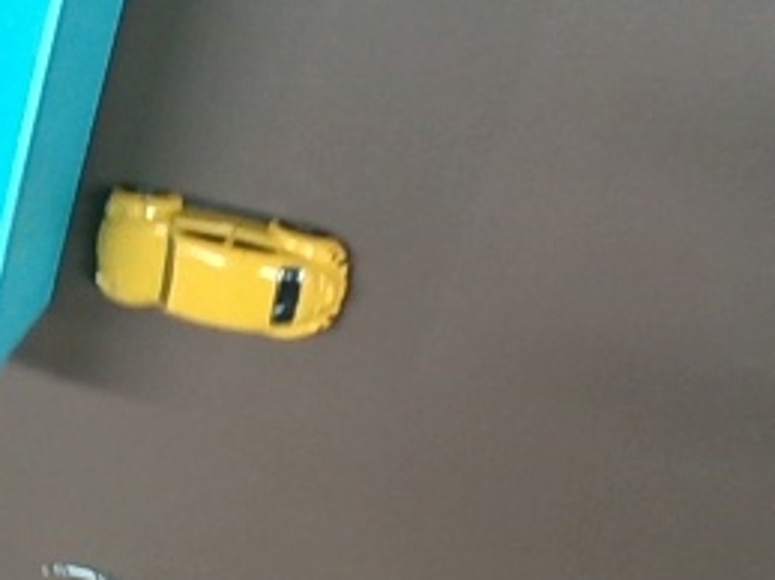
Prompt: To grab the car, should the gripper move toward the left or right side of the image?
a: right b: left
Response: b: left

Prompt: If the arm reached for the image centre instead of the car, which way would it need to shift to reach the car, left or right?
a: right b: left
Response: b: left

